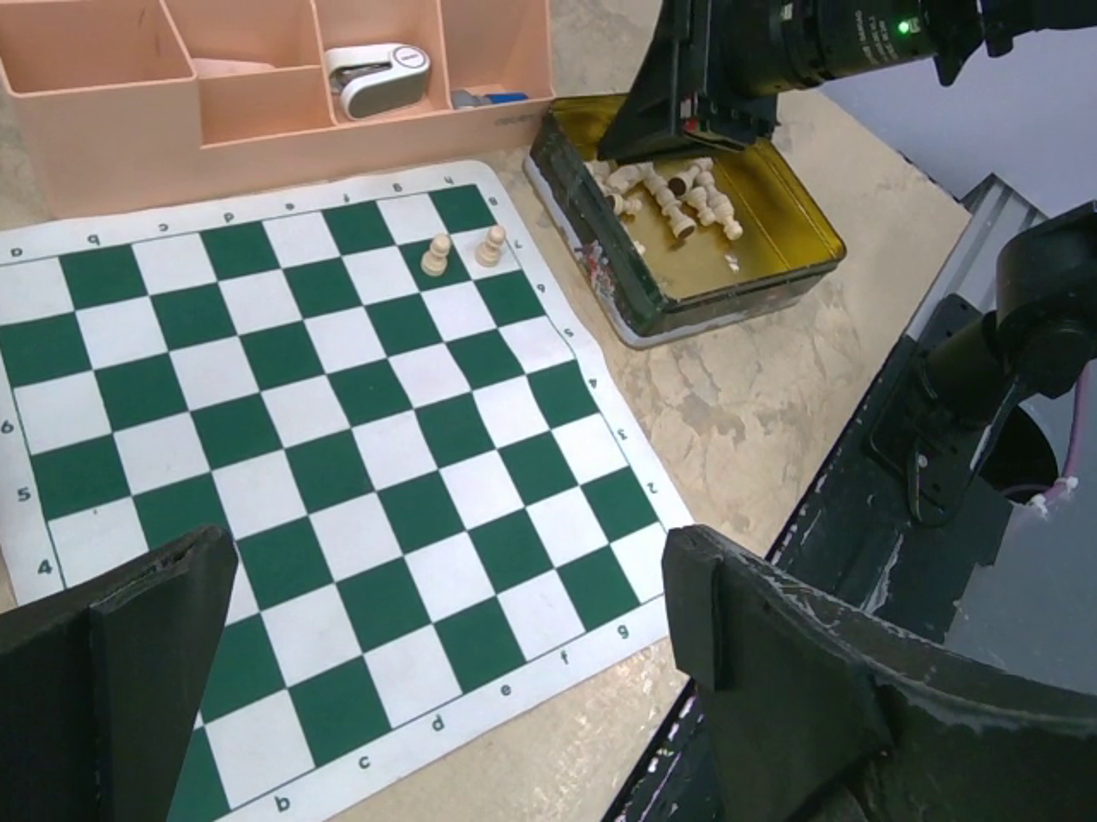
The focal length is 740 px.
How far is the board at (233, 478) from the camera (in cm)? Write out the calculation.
Real size ≈ 33.7 cm
Edges: (17, 595), (565, 300)
Apparent size = sqrt((565 - 17)^2 + (595 - 300)^2) = 622 px
Distance from the camera = focal length * real size / apparent size = 740 * 33.7 / 622 = 40.1 cm
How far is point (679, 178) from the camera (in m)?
0.54
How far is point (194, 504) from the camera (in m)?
0.35
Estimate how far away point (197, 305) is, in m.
0.40
